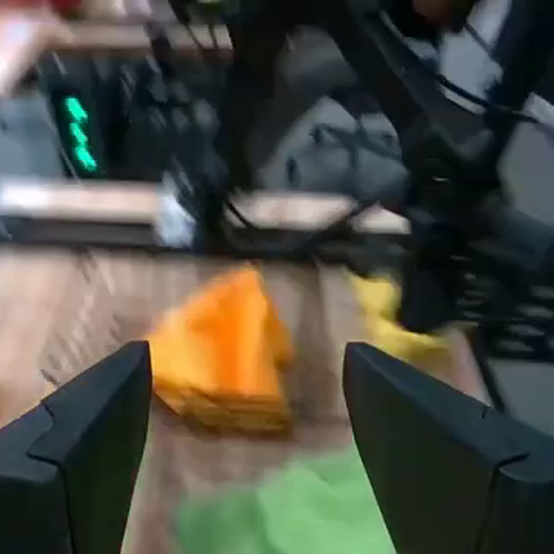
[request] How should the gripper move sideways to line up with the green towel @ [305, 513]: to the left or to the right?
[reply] right
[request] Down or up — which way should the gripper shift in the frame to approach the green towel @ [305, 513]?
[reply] down
